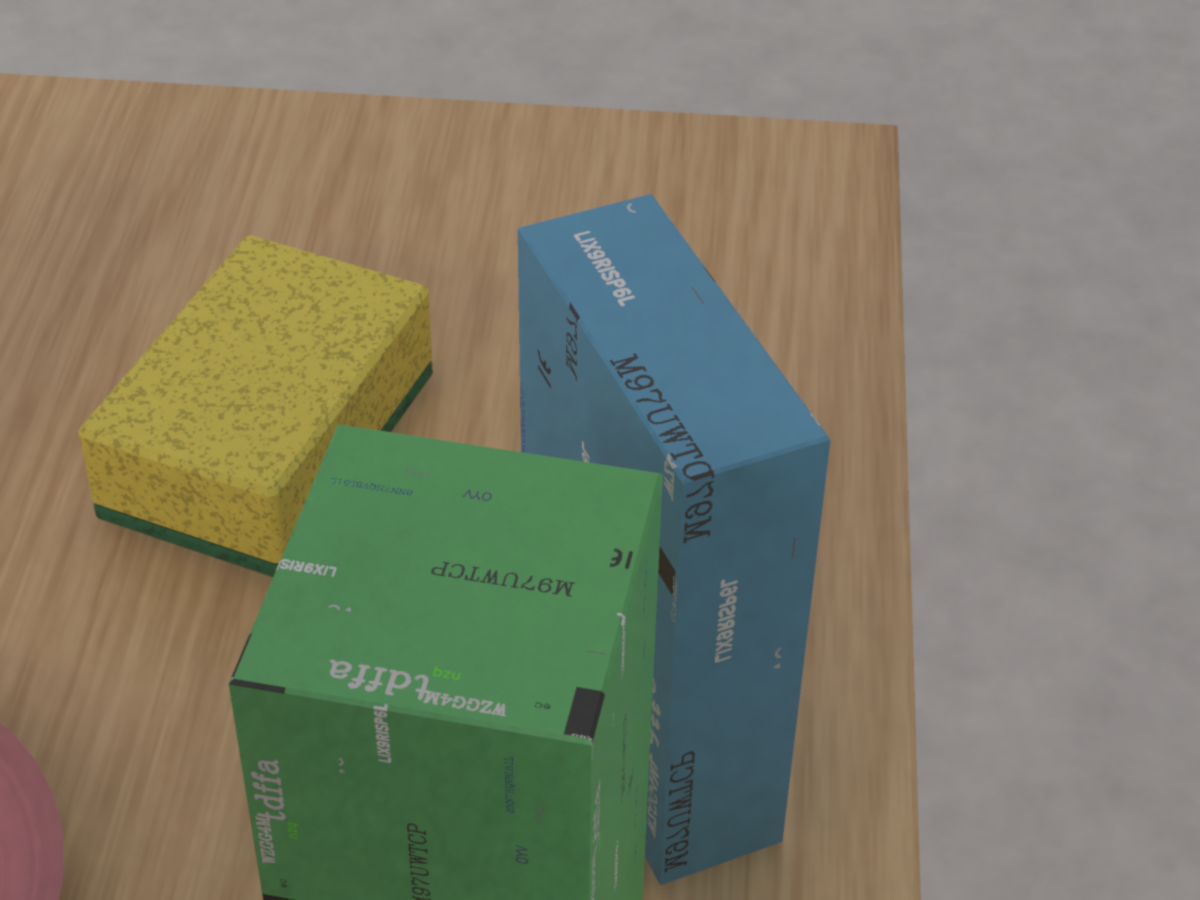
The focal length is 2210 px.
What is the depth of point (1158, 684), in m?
1.66
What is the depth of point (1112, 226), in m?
2.06
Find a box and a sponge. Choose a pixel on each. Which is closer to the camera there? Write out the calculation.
Box: pixel (729, 505), depth ≈ 50.6 cm
Sponge: pixel (254, 399), depth ≈ 68.3 cm
Comparison: 50.6 < 68.3
Closer: box
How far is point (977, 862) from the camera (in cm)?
154.6
